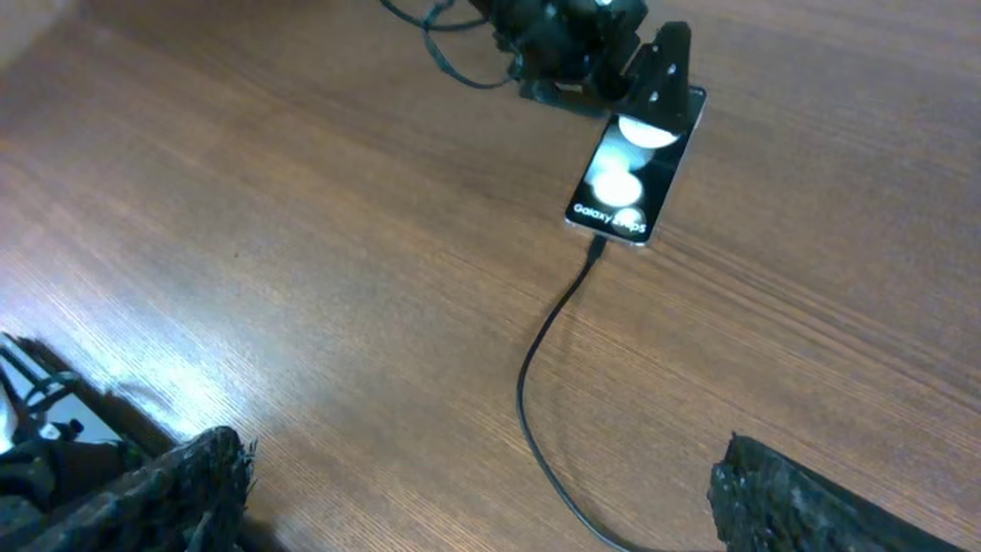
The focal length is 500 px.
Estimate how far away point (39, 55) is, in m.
0.636
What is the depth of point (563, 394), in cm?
36.0
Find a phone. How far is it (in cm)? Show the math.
Position in the image: (618, 201)
Edges: (599, 141), (676, 172)
Size in pixels = √((676 − 599)² + (172 − 141)²) = 83 px
True size ≈ 7.1 cm
Distance = focal length × true size / size in pixels = 500 × 7.1 / 83 = 42.8 cm
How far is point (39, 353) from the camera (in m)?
0.445
